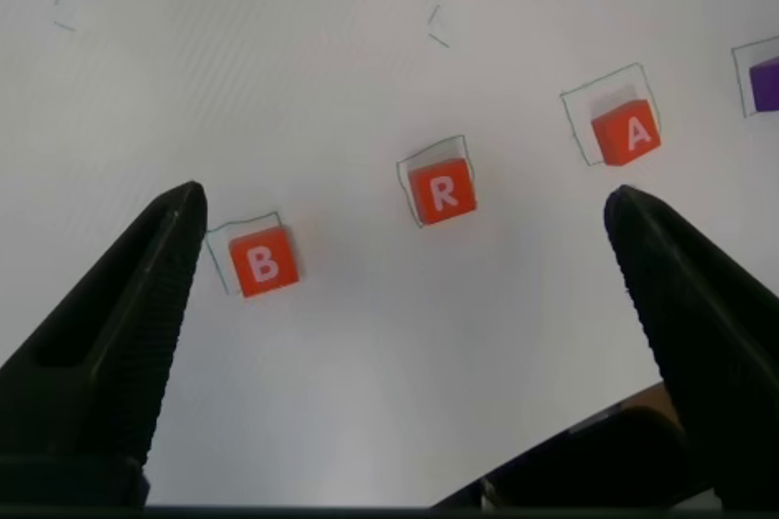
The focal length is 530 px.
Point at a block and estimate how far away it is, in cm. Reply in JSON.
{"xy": [625, 129], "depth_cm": 30.3}
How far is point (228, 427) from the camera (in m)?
0.294
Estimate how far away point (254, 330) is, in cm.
28.9
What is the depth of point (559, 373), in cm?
33.6
